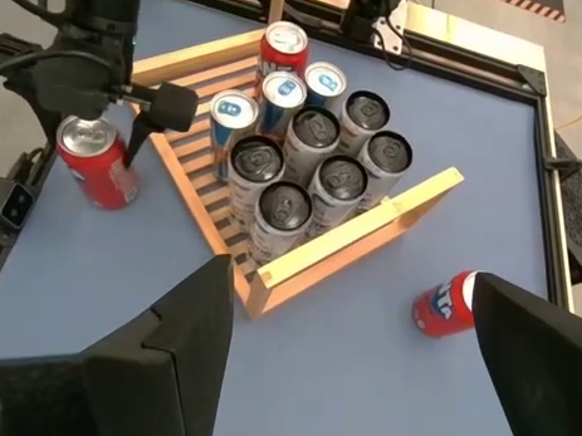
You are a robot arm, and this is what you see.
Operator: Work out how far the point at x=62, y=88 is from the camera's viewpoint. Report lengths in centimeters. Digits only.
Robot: 35.7
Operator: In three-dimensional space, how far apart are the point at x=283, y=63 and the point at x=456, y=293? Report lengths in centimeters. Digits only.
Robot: 34.4
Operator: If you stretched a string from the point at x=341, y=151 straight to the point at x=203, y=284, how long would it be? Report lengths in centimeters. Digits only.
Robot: 40.8
